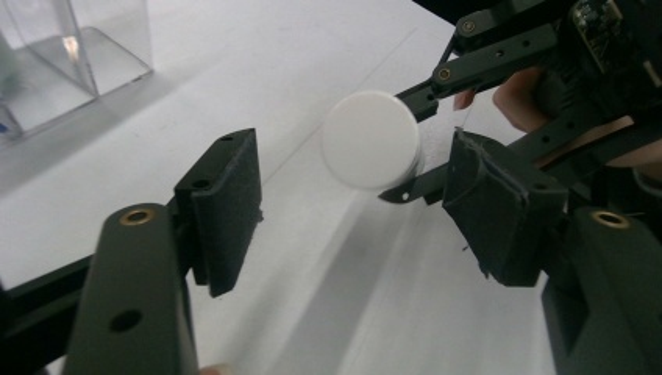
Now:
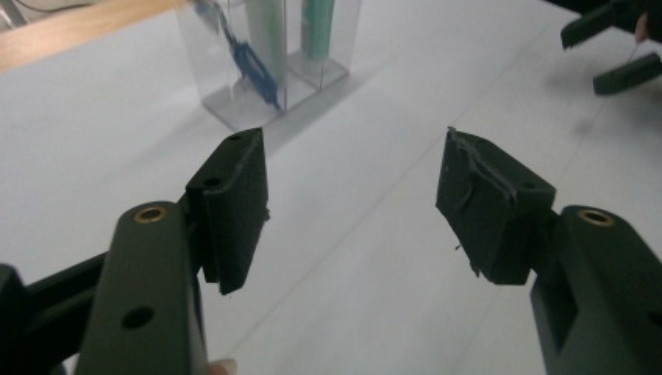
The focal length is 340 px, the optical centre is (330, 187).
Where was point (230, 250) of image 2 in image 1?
on the gripper
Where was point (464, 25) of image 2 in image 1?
[325, 18]
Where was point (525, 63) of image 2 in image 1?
[389, 70]
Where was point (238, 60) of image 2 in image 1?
out of view
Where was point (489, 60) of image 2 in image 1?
[349, 64]
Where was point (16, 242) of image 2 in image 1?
out of view
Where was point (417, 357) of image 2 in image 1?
out of view
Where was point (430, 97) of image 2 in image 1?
[270, 111]
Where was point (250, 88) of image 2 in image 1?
out of view
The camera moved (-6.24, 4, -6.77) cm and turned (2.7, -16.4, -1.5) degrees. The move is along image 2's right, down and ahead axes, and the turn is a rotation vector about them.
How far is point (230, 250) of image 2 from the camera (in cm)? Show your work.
Same point in image 1: it moves with the camera, so can't triangulate
Estimated depth ≈ 8.4 cm
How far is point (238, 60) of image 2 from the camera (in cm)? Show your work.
Same point in image 1: out of view, so can't triangulate
Estimated depth ≈ 20.5 cm
